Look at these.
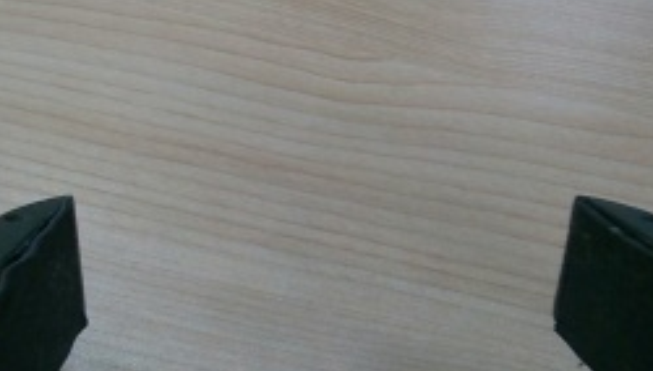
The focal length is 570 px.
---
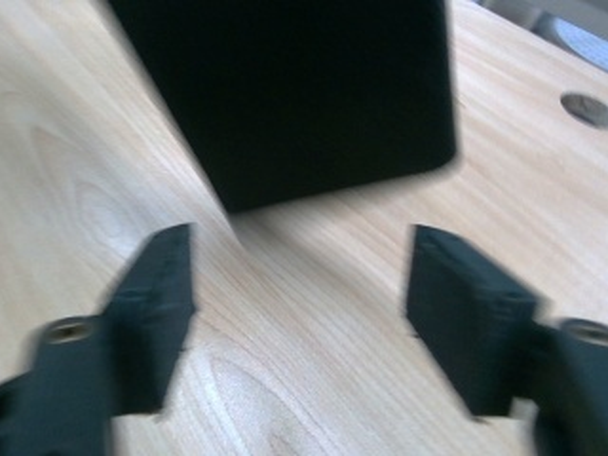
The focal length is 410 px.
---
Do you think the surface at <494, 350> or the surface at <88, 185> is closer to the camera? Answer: the surface at <494, 350>
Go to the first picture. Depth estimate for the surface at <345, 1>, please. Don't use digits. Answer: twenty centimetres
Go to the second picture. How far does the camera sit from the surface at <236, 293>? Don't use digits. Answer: twenty centimetres
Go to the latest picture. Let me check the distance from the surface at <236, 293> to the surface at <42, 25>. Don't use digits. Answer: twenty-seven centimetres
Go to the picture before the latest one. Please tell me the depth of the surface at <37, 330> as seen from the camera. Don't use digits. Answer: seven centimetres
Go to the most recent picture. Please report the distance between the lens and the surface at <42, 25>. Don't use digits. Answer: thirty centimetres
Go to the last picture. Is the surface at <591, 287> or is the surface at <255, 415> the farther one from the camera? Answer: the surface at <591, 287>
